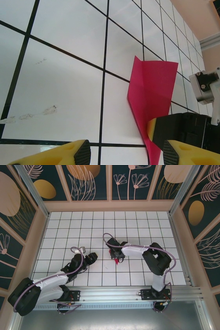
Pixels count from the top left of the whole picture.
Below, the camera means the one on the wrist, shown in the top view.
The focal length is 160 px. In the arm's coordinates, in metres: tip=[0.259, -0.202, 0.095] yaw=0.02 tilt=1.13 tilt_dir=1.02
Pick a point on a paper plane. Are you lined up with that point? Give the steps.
Paper plane: at (151, 85)
Where the gripper would land if lowered straight down: (56, 149)
Gap right in the image ≈ 0.148 m
Gap up in the image ≈ 0.113 m
Image right, in the arm's axes = (cos(yaw), sin(yaw)) = (cos(0.02), sin(0.02)) = (1.000, 0.020)
Image up, in the arm's axes = (-sin(yaw), cos(yaw)) = (-0.020, 1.000)
Move = gap right × image right + gap up × image up = 0.148 × (1.000, 0.020) + 0.113 × (-0.020, 1.000) = (0.146, 0.116) m
New position = tip + move = (0.259, -0.202) + (0.146, 0.116) = (0.405, -0.086) m
Length of the move = √(0.146² + 0.116²) = 0.186 m
Lined up (within 0.02 m)? 0.186 ≥ 0.02, so no
